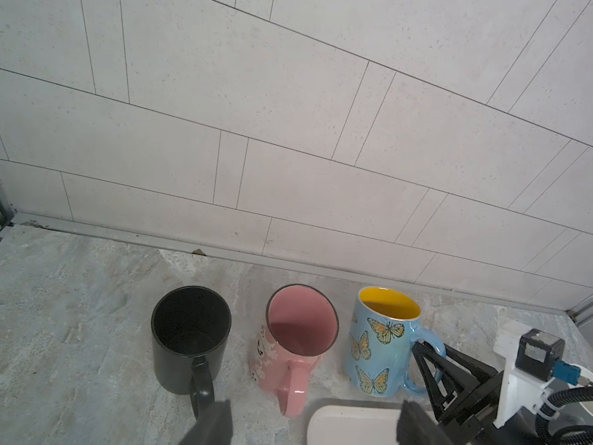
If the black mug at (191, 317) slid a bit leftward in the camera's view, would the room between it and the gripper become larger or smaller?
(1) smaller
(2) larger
(2) larger

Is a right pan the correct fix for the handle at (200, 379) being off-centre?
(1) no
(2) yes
(1) no

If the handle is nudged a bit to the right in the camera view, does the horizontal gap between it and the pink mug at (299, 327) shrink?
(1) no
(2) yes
(2) yes

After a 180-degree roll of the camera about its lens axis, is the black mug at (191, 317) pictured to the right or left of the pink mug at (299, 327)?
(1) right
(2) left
(1) right

